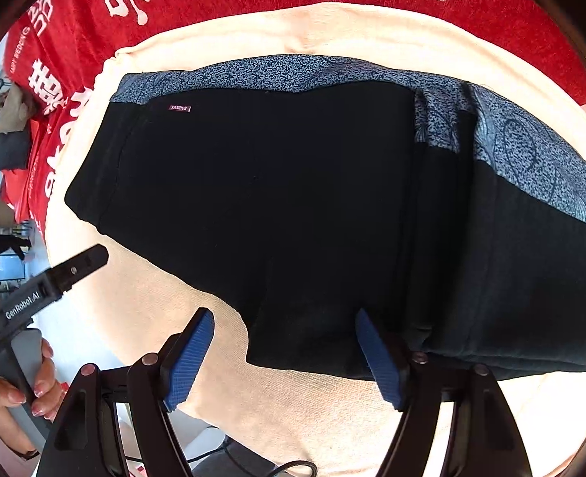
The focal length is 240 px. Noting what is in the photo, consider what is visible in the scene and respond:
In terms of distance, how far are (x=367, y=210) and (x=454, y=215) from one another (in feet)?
0.154

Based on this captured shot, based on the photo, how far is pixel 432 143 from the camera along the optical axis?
0.341 ft

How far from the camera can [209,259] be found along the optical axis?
15.6 centimetres

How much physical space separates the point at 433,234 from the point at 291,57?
0.540 feet

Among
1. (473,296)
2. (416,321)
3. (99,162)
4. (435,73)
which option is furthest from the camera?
(99,162)

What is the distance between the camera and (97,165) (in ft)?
0.635

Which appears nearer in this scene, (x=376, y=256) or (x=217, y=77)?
(x=376, y=256)

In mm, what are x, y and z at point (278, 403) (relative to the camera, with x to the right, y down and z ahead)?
(-10, 124, 146)

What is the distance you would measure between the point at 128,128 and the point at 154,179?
90 mm

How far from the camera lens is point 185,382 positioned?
0.234 feet

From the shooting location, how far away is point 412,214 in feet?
0.363

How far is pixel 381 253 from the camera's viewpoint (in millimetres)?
117

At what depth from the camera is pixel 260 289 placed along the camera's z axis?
14.3cm

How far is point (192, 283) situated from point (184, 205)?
59 mm

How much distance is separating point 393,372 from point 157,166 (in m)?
0.212

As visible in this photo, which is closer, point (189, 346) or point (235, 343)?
point (189, 346)

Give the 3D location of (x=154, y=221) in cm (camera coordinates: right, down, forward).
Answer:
(-11.4, -1.5, 17.1)

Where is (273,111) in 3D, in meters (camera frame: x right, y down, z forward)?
(-0.013, -0.092, 0.154)

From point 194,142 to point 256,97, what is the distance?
6.1cm

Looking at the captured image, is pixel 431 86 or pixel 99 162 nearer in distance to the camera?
pixel 431 86

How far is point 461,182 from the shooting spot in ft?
0.305

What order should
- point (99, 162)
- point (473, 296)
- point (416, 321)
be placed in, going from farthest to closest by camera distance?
1. point (99, 162)
2. point (416, 321)
3. point (473, 296)

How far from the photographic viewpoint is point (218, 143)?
16.0cm
